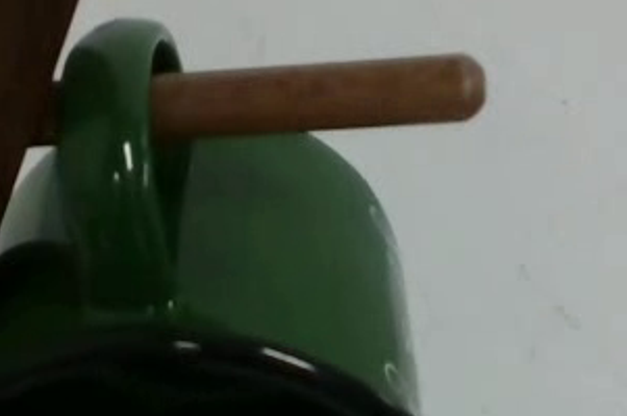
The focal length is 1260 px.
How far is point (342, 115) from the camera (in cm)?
17.1
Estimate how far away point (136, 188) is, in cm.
17.3
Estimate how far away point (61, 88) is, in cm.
17.7
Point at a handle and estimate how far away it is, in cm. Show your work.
Location: (109, 169)
Opposite edges: (56, 164), (160, 168)
Size in the image = sqrt((160 - 56)**2 + (168 - 164)**2) = 104 px
Real size ~ 1.5 cm
Distance from the camera = focal length * real size / size in the image = 1260 * 1.5 / 104 = 18.2 cm
